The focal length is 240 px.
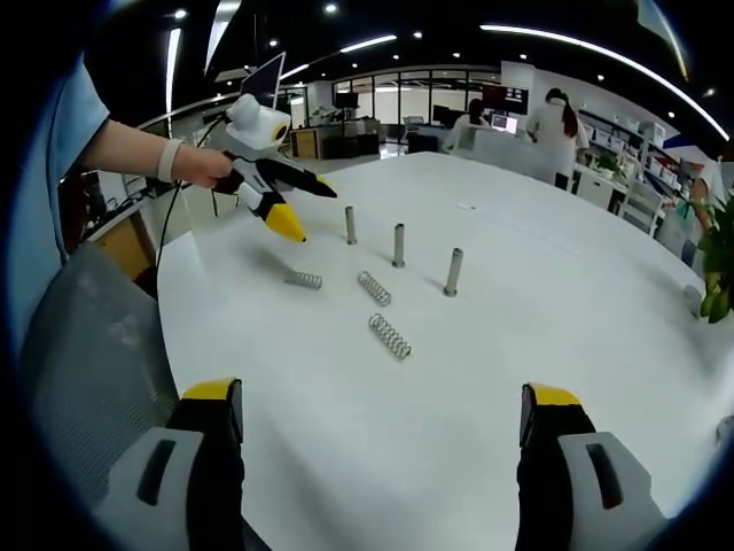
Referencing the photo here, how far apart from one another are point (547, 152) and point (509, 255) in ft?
3.207

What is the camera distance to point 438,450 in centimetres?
14.3

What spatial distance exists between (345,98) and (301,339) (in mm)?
5214

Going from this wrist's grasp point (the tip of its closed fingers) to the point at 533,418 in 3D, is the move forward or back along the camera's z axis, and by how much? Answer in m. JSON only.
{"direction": "back", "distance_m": 0.068}

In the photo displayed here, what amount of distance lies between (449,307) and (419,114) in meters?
6.106

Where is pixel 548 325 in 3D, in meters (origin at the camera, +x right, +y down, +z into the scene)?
(0.199, 0.052, 0.228)

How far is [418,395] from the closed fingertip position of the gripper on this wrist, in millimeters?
71

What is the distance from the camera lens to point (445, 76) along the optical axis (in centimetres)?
403.3

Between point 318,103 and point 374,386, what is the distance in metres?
6.978

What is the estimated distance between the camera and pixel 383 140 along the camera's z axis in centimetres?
500.1

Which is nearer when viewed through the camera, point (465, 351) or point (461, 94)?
point (465, 351)

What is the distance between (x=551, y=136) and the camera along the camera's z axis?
4.933 ft

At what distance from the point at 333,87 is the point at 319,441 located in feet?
23.669

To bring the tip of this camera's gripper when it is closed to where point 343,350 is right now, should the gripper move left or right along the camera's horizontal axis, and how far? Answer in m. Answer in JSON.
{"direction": "left", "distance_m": 0.035}

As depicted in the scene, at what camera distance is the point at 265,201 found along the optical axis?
216 mm

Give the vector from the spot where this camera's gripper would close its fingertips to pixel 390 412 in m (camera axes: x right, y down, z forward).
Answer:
(0.007, 0.041, 0.045)

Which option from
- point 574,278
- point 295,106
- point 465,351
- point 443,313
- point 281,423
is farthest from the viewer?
point 295,106

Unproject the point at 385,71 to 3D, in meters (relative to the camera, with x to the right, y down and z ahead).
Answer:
(0.231, -5.183, 4.385)

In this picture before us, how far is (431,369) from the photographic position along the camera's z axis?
201 millimetres

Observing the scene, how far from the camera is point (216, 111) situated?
4.029m

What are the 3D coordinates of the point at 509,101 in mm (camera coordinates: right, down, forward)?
(1725, -2322, 2159)

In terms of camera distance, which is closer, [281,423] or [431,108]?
[281,423]

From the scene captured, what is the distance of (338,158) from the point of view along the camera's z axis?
14.320ft

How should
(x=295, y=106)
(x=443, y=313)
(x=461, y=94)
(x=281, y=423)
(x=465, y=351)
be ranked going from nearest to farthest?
(x=281, y=423) < (x=465, y=351) < (x=443, y=313) < (x=461, y=94) < (x=295, y=106)

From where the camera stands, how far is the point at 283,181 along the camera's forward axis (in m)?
0.295

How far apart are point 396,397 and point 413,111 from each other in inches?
246.65

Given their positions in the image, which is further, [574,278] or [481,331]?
[574,278]
